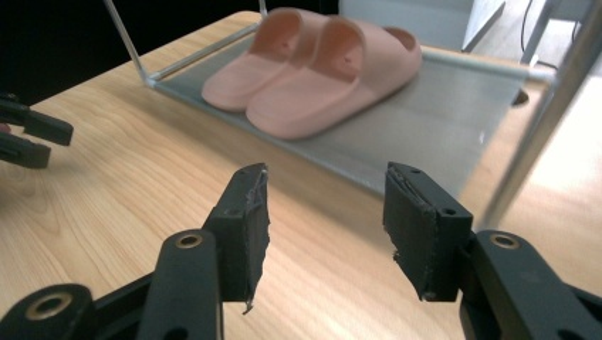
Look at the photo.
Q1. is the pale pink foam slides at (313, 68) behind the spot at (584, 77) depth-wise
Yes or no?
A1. yes

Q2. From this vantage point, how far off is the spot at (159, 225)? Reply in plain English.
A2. The image puts the spot at (159, 225) at a depth of 27.3 centimetres.

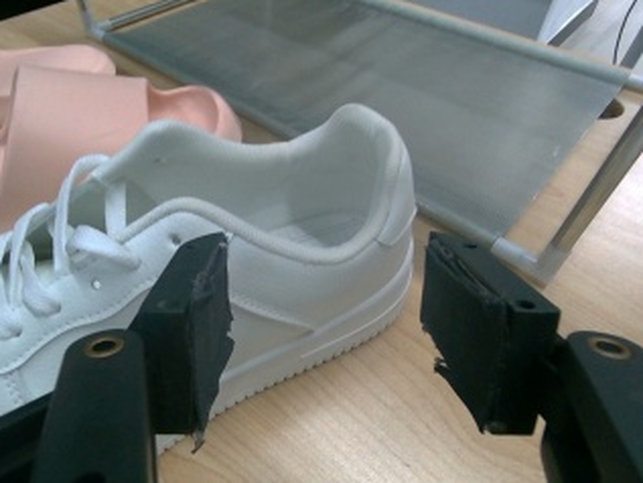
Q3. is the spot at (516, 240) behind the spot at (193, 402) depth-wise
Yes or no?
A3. yes

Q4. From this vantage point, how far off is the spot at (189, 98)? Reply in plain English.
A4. The image puts the spot at (189, 98) at a depth of 30.9 centimetres.

